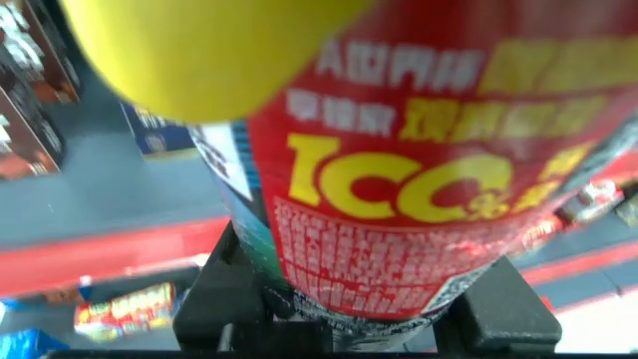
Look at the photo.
<question>Now determine: the point at (97, 139) or the point at (328, 76), which is farther from the camera?</question>
<answer>It would be the point at (97, 139).</answer>
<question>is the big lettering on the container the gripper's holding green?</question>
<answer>No, it's yellow.</answer>
<question>Check which of the point at (38, 303) and the red can at (419, 171) is farther from the camera.</question>
<answer>The point at (38, 303) is more distant.</answer>
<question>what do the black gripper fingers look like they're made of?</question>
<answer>They look like black plastic or rubber.</answer>
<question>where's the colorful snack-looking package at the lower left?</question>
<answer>It's on the shelf below the red strip, next to a blue package.</answer>
<question>How distant is the point at (101, 238) from the red can at (419, 171)?</question>
<answer>About 11.4 inches.</answer>
